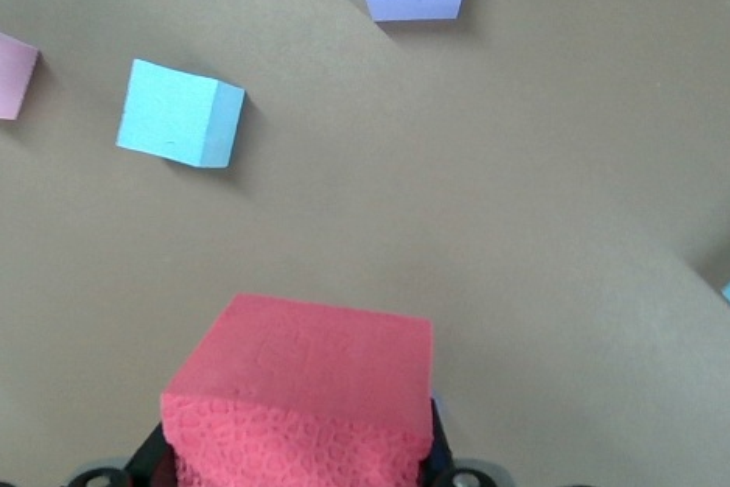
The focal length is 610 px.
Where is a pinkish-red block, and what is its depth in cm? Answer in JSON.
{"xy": [299, 423], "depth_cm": 12.8}
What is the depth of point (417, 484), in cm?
12.7
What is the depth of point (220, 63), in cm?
45.0
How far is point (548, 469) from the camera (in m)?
0.452
